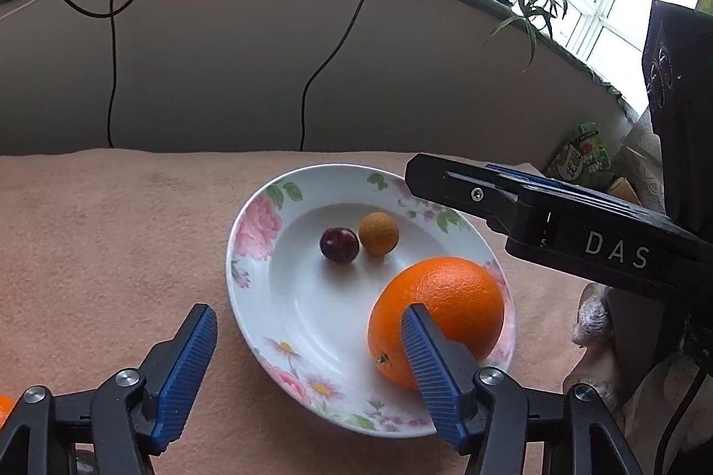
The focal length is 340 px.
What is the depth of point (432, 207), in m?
0.238
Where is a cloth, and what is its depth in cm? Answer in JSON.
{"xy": [72, 263], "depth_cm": 16.5}
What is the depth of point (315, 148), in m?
0.467
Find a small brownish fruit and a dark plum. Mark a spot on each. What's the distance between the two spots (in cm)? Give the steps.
Small brownish fruit: pixel (379, 233), depth ≈ 21.1 cm
Dark plum: pixel (339, 243), depth ≈ 20.2 cm
Offset across the image ≈ 2.7 cm
Depth offset = 21.1 - 20.2 = 0.9 cm
Distance = √(offset across the image² + depth offset²) = √(2.7² + 0.9²) = 2.8 cm
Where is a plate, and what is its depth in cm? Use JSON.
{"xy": [302, 308], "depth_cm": 18.4}
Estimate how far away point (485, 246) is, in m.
0.218
